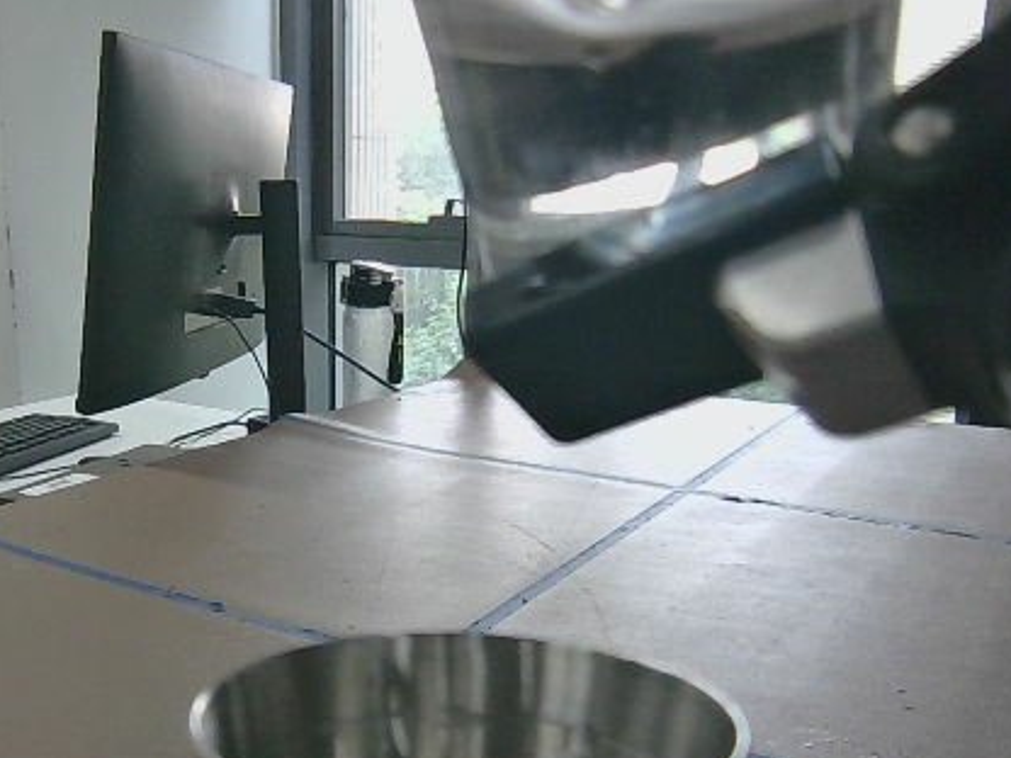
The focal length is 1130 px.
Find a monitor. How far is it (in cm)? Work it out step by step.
Pixel: (188, 129)
Opposite edges: (184, 382), (205, 62)
Apparent size = √((205 - 184)² + (382 - 62)²) = 321 px
True size ≈ 30.9 cm
Depth = focal length × true size / apparent size = 1130 × 30.9 / 321 = 108.8 cm
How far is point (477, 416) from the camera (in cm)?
116.0
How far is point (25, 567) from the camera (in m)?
0.71
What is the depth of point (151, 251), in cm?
103.4
